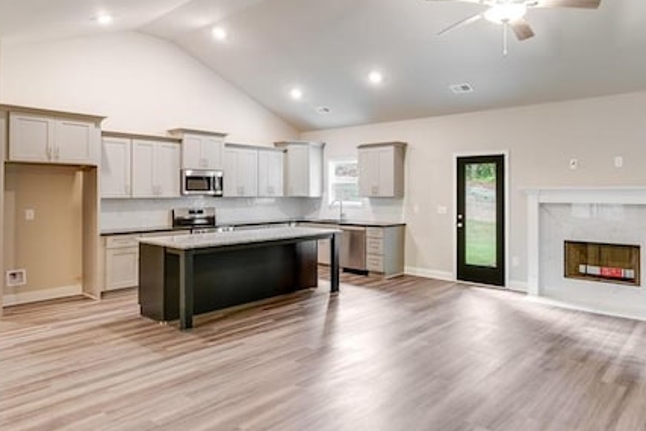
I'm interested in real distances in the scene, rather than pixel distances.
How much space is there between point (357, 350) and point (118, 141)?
4.57 metres

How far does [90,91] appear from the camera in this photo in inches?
253

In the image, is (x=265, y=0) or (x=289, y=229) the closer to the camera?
(x=265, y=0)

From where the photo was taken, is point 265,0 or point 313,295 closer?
point 265,0

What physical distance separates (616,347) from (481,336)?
123 centimetres

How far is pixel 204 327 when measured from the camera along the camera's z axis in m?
4.88

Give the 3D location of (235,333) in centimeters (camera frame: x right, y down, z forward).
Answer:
(-84, 115, 465)

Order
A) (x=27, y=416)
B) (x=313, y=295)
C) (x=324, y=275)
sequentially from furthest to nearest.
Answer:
(x=324, y=275) → (x=313, y=295) → (x=27, y=416)

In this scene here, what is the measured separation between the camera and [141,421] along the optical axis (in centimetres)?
299

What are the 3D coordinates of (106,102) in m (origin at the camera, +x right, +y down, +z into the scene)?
(-3.04, -1.64, 6.61)

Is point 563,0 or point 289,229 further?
point 289,229

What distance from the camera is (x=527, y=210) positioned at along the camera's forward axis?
612 centimetres

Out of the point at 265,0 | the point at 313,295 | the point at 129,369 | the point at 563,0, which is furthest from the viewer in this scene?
the point at 313,295

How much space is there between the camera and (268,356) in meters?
4.01

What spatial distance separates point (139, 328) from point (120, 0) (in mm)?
3290

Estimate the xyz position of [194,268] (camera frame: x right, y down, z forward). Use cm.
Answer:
(-137, 56, 509)

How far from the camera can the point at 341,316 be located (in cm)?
517

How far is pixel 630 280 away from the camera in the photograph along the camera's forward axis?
5298 mm

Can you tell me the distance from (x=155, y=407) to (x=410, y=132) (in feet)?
19.0

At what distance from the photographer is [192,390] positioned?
339 cm

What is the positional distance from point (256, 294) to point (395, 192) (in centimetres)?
304

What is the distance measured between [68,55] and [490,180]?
20.2 feet

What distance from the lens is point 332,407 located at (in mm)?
3066
